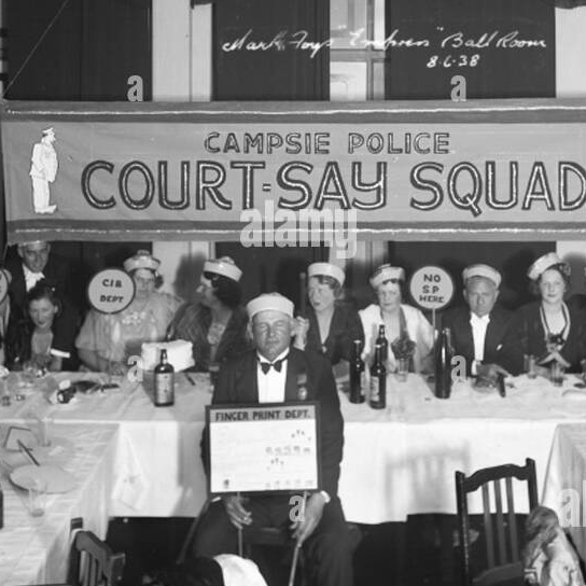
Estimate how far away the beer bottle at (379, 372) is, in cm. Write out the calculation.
Edge pixels: (378, 327), (378, 409)
Real size: about 34.5 cm
Size in pixels = 409 - 327 = 82 px
Focal length: about 990 px
Depth = focal length * real size / size in pixels = 990 * 34.5 / 82 = 416.5 cm
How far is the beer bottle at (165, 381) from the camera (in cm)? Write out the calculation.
Edge pixels: (163, 348), (163, 407)
Real size: about 24.6 cm
Size in pixels = 407 - 348 = 59 px
Depth = focal length * real size / size in pixels = 990 * 24.6 / 59 = 412.8 cm
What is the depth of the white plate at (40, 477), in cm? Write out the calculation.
Edge pixels: (8, 478), (72, 480)
Real size: about 20.3 cm
Size in pixels = sqrt((72 - 8)^2 + (480 - 478)^2) = 64 px
Depth = focal length * real size / size in pixels = 990 * 20.3 / 64 = 314.0 cm
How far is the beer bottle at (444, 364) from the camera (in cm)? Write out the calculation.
Edge pixels: (441, 330), (443, 399)
Real size: about 29.9 cm
Size in pixels = sqrt((443 - 441)^2 + (399 - 330)^2) = 69 px
Depth = focal length * real size / size in pixels = 990 * 29.9 / 69 = 429.0 cm
